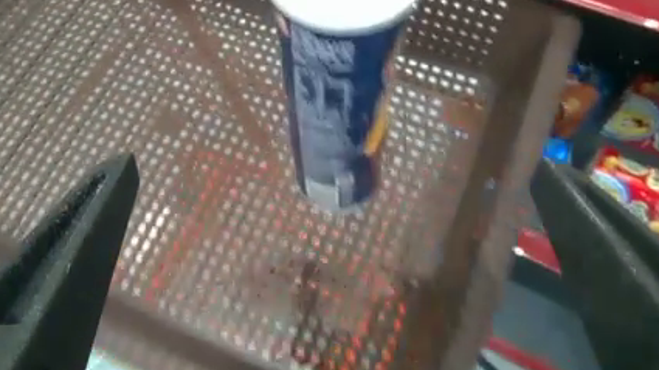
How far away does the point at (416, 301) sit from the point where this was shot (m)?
approximately 0.37 m
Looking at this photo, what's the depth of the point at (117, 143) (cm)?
approximately 43 cm
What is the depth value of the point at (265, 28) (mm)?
approximately 472 mm
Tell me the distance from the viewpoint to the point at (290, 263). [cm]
approximately 38 cm
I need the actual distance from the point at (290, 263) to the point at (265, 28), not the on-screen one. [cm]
approximately 23 cm
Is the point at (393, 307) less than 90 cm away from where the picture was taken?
yes
